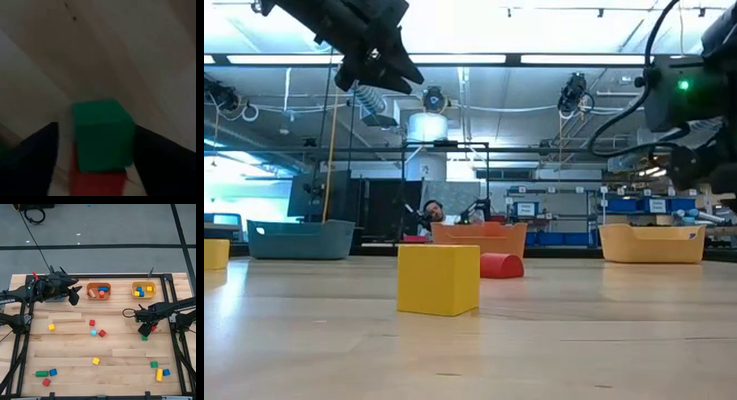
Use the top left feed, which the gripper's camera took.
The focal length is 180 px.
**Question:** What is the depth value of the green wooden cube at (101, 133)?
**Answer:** 3.6 in

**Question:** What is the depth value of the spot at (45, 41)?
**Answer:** 3.9 in

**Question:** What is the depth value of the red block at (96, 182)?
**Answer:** 3.9 in

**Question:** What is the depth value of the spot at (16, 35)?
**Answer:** 3.7 in

